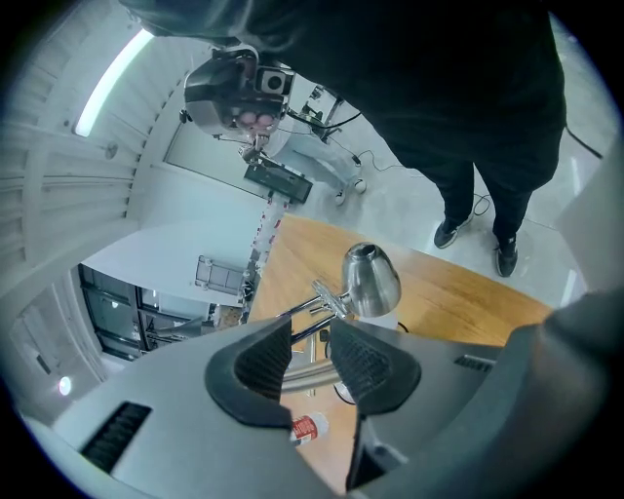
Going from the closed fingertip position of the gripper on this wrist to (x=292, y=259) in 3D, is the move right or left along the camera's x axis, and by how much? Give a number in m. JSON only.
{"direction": "left", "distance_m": 0.094}

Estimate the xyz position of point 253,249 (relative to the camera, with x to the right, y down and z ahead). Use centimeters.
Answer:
(-117.2, 1.4, 275.1)

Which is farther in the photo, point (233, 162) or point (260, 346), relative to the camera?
point (233, 162)

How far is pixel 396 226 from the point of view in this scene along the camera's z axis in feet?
3.479

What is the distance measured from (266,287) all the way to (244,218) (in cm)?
220.6

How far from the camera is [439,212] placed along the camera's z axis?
2.631ft

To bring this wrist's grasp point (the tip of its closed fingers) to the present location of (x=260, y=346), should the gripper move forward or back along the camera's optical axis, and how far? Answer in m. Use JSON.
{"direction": "back", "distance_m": 0.043}

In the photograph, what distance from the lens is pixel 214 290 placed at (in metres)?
2.627

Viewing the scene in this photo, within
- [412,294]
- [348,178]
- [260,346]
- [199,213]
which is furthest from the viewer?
[199,213]

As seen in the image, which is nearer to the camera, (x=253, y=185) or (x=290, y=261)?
(x=290, y=261)

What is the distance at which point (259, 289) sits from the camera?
831 millimetres

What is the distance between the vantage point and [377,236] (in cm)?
118.5

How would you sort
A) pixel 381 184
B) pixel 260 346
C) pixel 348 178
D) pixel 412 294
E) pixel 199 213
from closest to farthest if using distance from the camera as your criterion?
pixel 260 346, pixel 412 294, pixel 381 184, pixel 348 178, pixel 199 213

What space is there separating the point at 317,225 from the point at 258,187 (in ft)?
8.294

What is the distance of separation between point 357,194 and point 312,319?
143.6cm

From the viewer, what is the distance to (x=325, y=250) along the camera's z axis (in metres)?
0.439

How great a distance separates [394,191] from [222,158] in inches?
110.55

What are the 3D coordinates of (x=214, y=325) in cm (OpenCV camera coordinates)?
(-233.4, 181.5, 285.2)

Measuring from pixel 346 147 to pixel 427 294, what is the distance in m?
2.275

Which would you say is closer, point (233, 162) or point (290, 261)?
point (290, 261)

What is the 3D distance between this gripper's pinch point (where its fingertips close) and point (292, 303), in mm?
423

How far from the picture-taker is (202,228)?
2.281 meters

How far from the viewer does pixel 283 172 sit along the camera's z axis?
7.362ft

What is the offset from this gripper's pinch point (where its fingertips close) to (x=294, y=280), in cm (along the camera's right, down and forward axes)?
(-7.4, 6.4, 41.9)

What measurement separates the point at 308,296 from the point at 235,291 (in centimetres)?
296.8

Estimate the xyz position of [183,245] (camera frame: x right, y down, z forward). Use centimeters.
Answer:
(-237.0, -5.8, 218.7)

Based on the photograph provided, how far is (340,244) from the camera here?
1.296 feet
